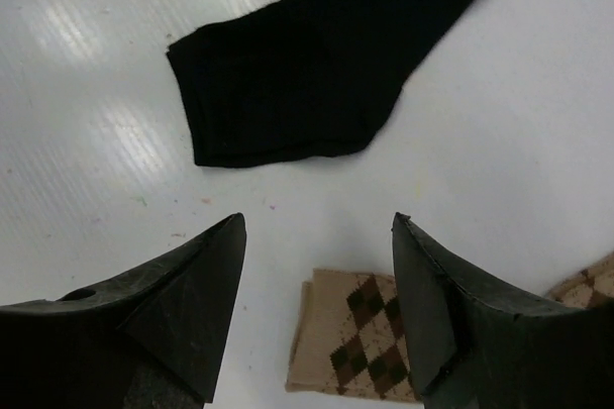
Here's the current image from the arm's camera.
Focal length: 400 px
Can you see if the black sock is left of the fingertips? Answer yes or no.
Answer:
Yes
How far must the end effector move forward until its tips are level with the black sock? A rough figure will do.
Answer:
Roughly 113 millimetres
